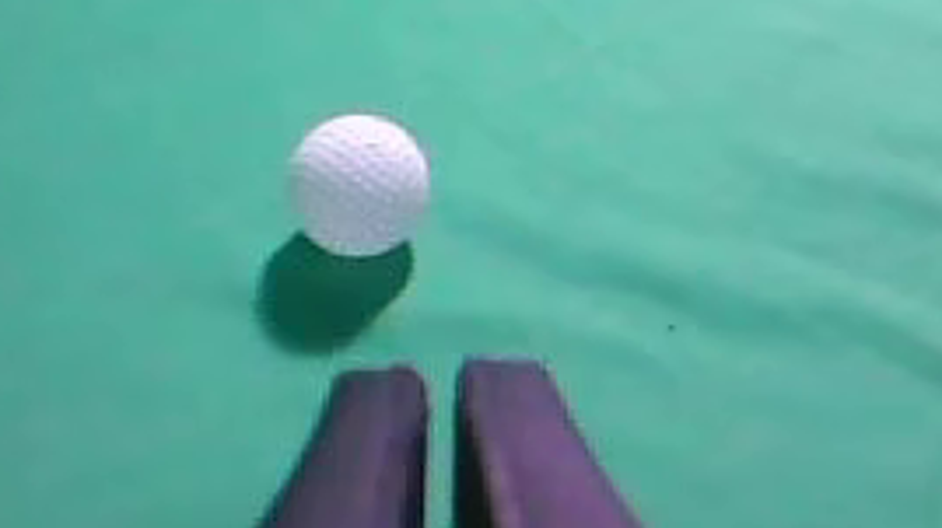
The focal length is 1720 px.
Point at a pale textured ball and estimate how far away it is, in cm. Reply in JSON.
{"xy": [358, 169], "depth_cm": 46.4}
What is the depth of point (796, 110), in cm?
53.0
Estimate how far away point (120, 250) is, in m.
0.50
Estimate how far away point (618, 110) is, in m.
0.53
